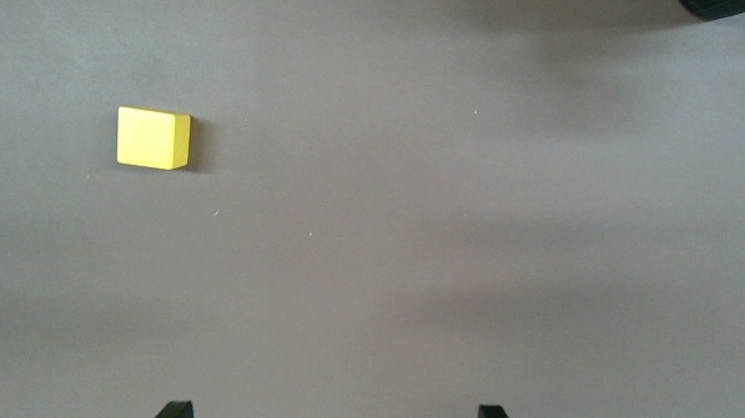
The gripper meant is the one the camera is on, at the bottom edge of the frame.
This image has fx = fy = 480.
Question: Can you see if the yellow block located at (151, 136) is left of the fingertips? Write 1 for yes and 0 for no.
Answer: 1

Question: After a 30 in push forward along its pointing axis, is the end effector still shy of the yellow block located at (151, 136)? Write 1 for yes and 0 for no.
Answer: 0

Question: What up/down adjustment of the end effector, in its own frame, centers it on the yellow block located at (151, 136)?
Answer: up: 4.8 in

